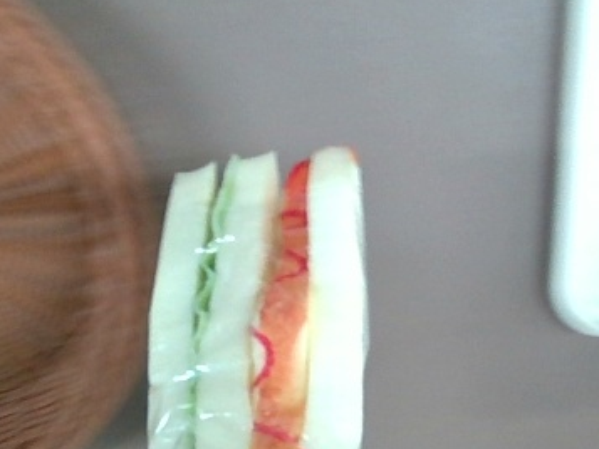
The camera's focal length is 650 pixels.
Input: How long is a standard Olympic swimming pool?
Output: 50 metres
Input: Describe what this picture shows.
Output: A wrapped sandwich with white bread and colourful fillings lies on a grey surface, between a round brown object on the left and the edge of a white object on the right.
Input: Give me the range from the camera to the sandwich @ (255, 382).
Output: 5.3 inches
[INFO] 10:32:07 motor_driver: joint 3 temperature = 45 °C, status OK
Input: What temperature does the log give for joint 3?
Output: 45 °C
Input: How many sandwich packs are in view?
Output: There is one sandwich pack in view.
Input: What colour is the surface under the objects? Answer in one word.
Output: Grey
